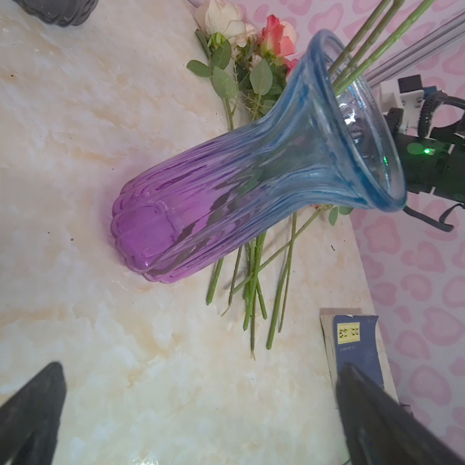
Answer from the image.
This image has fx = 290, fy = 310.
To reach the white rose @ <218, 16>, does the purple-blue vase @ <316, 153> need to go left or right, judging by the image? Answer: left
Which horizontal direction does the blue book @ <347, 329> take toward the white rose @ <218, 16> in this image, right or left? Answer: left
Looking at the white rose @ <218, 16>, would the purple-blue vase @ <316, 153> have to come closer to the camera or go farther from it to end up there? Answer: farther
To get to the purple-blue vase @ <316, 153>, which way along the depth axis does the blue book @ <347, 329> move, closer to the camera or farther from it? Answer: closer
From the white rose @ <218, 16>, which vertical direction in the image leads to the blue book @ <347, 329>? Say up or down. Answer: down
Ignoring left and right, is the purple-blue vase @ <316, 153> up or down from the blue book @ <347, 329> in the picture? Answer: up
